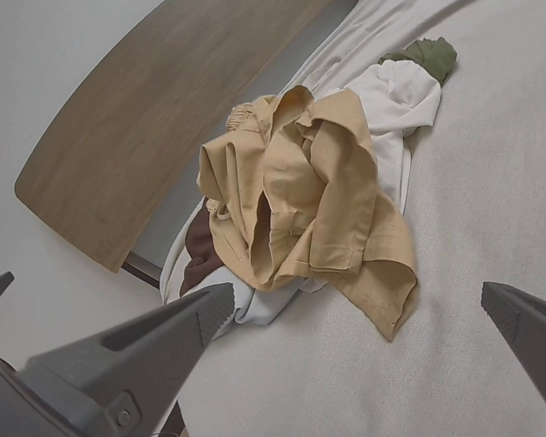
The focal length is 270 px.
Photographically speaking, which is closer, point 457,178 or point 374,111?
point 457,178

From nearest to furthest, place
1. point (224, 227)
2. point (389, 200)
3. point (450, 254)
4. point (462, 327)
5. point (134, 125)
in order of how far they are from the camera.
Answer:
point (462, 327) → point (450, 254) → point (389, 200) → point (224, 227) → point (134, 125)

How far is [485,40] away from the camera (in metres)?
0.205

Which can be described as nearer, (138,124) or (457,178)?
(457,178)

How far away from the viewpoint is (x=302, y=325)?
0.264 metres

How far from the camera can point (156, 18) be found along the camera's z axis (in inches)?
26.31

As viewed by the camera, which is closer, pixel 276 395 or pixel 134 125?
pixel 276 395

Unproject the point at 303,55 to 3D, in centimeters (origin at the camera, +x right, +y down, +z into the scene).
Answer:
(8.8, -60.0, 87.6)

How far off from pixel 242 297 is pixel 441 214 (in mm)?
227

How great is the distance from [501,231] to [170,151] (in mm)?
805

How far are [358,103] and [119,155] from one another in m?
0.729

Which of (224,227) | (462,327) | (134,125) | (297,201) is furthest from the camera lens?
(134,125)

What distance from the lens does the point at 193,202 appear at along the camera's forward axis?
0.875m

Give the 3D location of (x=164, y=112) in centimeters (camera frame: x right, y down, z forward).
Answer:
(-32.8, -28.5, 74.4)

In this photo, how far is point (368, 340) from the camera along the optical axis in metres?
0.198

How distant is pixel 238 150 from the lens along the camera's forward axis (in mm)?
287

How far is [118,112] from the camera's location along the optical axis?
706 millimetres

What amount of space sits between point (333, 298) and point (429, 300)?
97mm

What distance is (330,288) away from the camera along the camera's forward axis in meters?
0.260

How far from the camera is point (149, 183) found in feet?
2.535

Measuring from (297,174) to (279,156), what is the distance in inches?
0.92

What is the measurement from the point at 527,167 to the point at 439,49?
0.198 metres

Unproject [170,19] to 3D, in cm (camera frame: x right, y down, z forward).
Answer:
(-35.7, -56.8, 68.0)
